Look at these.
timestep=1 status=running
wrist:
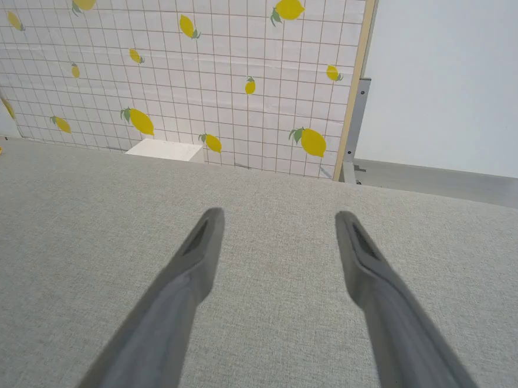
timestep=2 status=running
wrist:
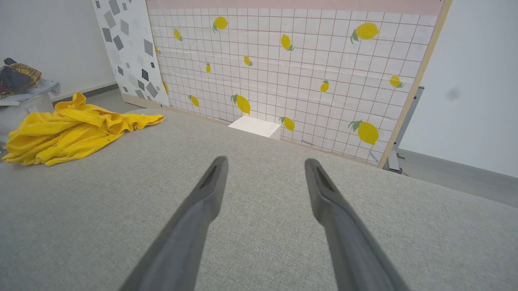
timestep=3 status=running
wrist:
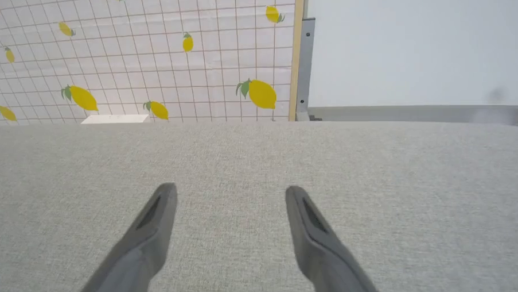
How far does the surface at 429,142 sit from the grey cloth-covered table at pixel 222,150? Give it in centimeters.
21.8
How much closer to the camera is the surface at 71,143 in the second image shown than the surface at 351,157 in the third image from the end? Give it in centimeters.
73.8
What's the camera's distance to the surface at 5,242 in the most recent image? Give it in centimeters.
18.8
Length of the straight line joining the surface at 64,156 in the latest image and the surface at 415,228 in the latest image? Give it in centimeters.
34.3
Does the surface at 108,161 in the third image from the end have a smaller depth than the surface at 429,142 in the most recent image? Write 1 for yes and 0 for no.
0
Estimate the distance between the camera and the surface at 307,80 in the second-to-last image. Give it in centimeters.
83.0
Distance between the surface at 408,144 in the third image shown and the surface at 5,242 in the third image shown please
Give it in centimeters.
38.0
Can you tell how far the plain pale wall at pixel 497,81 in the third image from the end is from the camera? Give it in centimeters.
86.1
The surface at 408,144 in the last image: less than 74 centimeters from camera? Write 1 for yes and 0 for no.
1
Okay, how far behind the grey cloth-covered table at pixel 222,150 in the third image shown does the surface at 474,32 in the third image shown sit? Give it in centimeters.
65.0
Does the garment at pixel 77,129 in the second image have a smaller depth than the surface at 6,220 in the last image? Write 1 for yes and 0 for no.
0
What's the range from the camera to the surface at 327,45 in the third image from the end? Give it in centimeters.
75.6
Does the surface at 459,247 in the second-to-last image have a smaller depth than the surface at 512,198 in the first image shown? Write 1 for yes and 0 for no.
1
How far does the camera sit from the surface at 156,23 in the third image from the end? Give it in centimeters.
82.7
